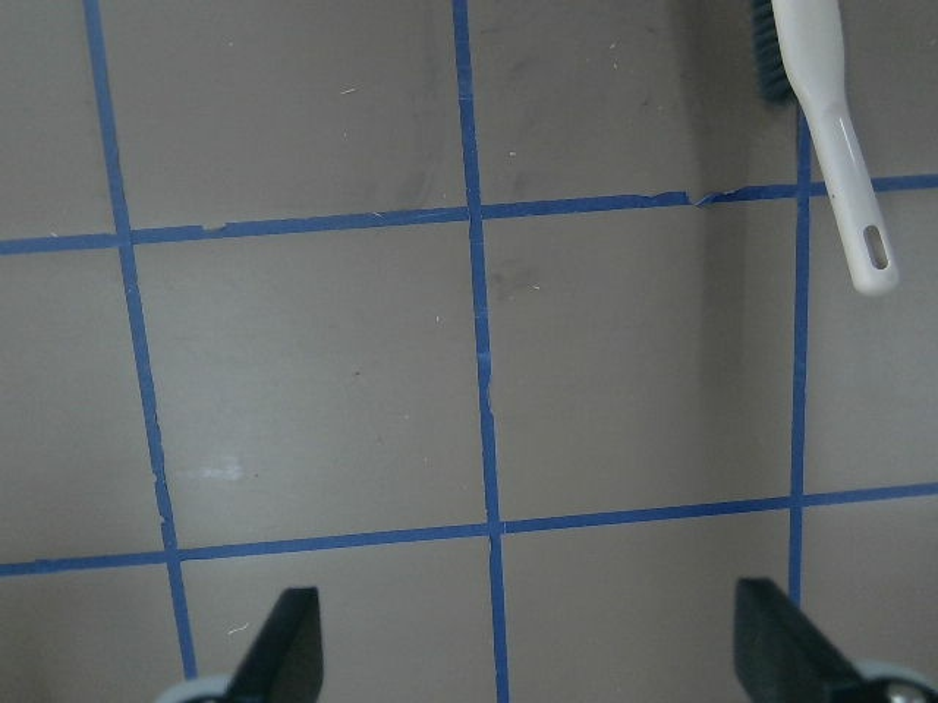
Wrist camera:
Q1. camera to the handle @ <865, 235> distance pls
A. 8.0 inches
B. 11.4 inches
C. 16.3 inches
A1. C

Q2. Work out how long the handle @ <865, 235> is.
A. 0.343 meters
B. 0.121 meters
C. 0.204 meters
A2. B

